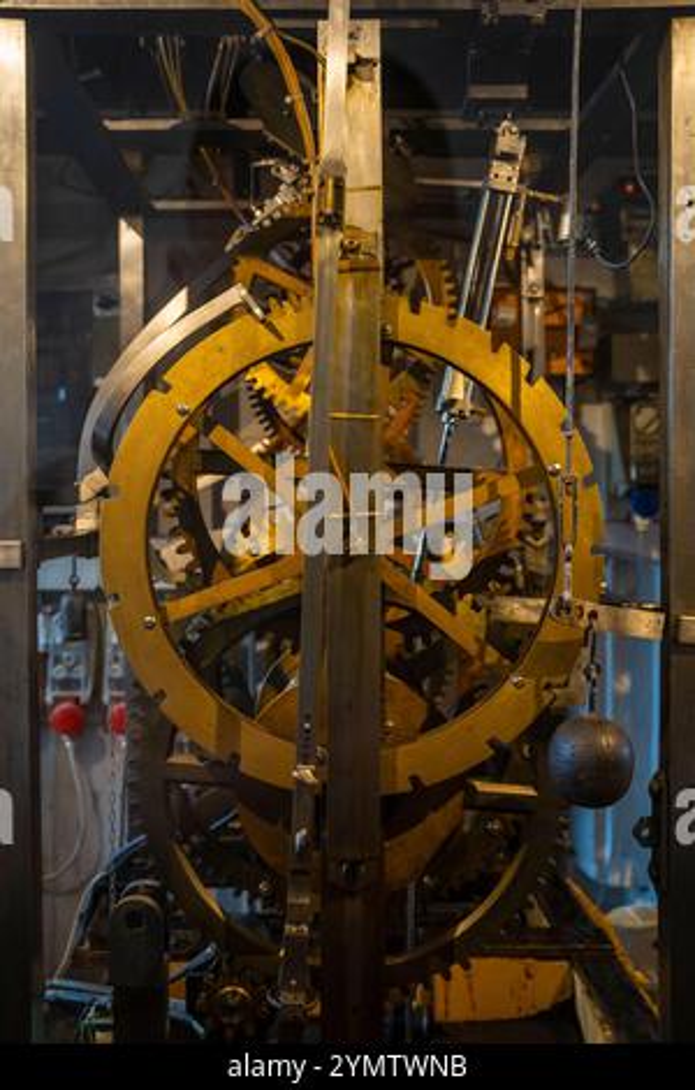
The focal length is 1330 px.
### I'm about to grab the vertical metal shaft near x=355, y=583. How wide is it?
about 0.3 ft

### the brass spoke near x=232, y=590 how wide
about 0.1 ft

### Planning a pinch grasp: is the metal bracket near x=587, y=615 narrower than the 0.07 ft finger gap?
no

